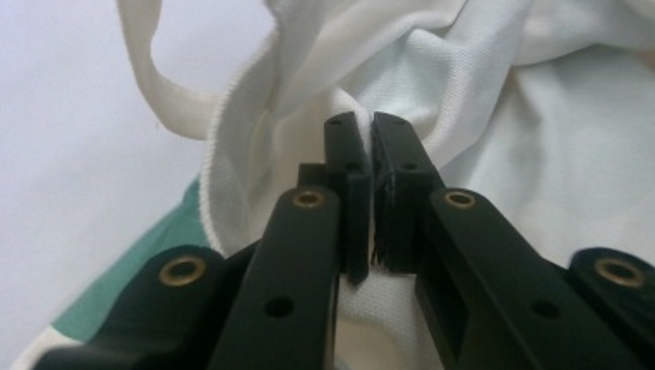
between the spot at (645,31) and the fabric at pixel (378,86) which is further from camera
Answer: spot at (645,31)
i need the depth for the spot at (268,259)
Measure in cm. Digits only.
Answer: 6.3
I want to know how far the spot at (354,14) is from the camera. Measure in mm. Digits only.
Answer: 123
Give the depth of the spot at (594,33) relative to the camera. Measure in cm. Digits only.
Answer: 15.6
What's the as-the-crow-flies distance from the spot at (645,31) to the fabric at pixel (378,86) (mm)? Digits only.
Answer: 125
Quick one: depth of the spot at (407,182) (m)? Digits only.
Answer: 0.083
